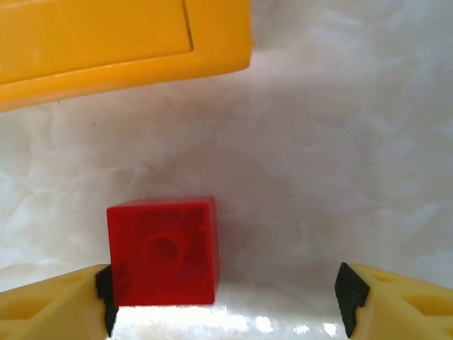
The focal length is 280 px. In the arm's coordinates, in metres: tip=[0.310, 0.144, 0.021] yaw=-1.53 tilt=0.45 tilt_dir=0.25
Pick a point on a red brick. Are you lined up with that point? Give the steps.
Red brick: at (163, 251)
Going straight down, the gripper lands at: (231, 264)
Error right in the picture ≈ -0.020 m
Error up in the picture ≈ 0.011 m
Picture right, in the arm's axes = (cos(yaw), sin(yaw)) = (cos(-1.53), sin(-1.53)) = (0.041, -0.999)
Picture up, in the arm's axes = (-sin(yaw), cos(yaw)) = (0.999, 0.041)
Move = error right × picture right + error up × picture up = -0.020 × (0.041, -0.999) + 0.011 × (0.999, 0.041) = (0.010, 0.020) m
Target = tip + move = (0.310, 0.144) + (0.010, 0.020) = (0.320, 0.164) m
Distance to move = √(0.010² + 0.020²) = 0.022 m
Lined up (within 0.02 m)? 0.022 ≥ 0.02, so no
